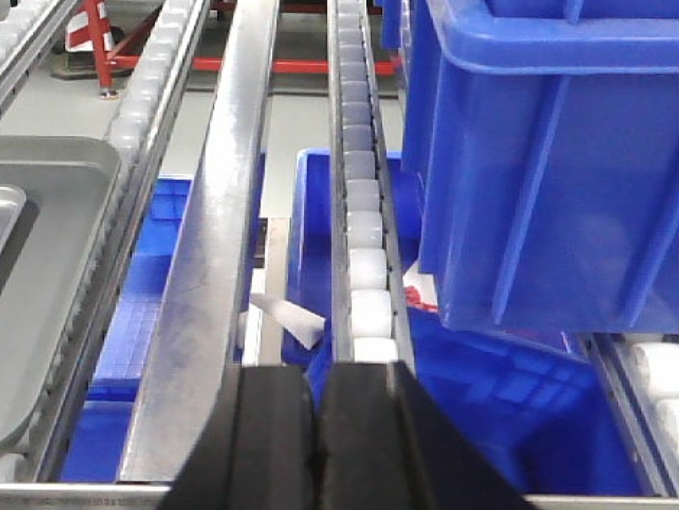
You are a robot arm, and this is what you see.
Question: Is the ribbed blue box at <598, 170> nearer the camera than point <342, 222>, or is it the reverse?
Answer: The closer one is the ribbed blue box at <598, 170>.

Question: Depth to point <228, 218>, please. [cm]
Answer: Around 43 cm.

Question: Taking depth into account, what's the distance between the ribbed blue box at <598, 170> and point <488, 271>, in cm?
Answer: Best guess: 7 cm.

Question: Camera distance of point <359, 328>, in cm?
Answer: It's 38 cm away.

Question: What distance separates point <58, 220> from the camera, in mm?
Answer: Around 415 mm.

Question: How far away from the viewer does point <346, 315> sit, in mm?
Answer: Around 388 mm.

